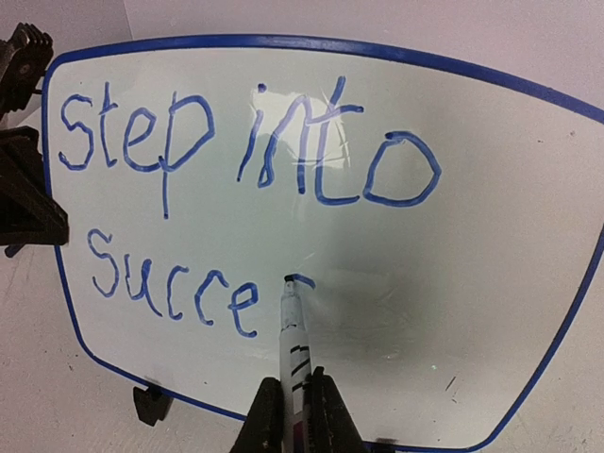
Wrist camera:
Q1. Along the viewing direction, how far away is the white marker at pixel [293, 330]? Measure in millimetres.
A1. 105 mm

Q2. How far is the point at [464, 96] from me, looking through this camera? Measure in millimetres.
A2. 100 mm

Q3. Which is farther out, the point at [322, 343] or the point at [404, 231]?
A3. the point at [322, 343]

Q4. Estimate depth: the short fresh stroke at pixel [304, 279]. Measure in millimetres.
A4. 138 mm

Q5. checking depth order, the point at [188, 290] or the point at [489, 145] nearer the camera?
A5. the point at [489, 145]

